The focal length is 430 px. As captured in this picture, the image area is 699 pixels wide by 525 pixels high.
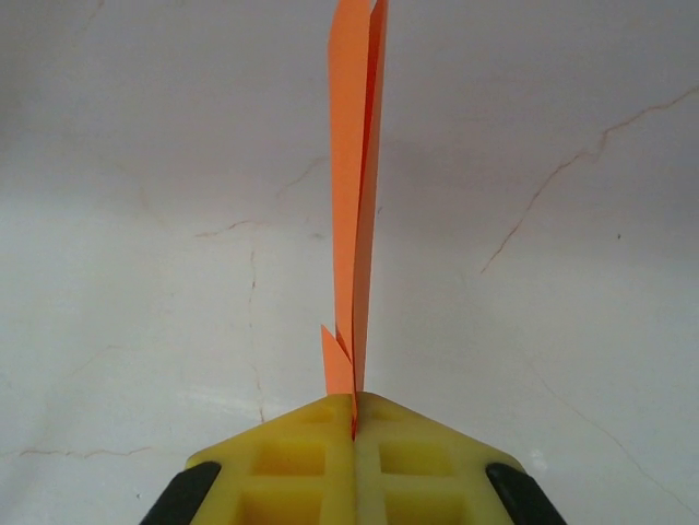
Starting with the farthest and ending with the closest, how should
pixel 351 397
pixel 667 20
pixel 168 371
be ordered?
pixel 168 371
pixel 667 20
pixel 351 397

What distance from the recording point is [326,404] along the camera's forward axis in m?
0.085

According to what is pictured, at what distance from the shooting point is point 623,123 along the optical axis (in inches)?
7.84

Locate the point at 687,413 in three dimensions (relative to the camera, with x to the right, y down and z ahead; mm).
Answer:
(160, 71, 200)

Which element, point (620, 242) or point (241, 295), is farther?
point (241, 295)

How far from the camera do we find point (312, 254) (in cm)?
23.2

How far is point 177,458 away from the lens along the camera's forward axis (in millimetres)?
256

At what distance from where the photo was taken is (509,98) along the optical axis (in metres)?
0.208

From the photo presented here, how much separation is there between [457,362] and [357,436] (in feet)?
0.523

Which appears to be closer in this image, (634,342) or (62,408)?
(634,342)

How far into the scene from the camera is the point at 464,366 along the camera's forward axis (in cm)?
21.9

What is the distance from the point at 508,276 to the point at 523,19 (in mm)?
124

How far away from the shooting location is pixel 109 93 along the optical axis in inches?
9.91

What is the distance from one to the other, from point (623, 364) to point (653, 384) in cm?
1.6

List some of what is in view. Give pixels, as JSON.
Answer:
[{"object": "paper plane", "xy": [355, 208]}]

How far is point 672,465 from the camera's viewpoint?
0.203m

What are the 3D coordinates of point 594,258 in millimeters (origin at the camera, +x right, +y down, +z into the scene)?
(119, -2, 205)

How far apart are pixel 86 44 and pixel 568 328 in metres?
0.312
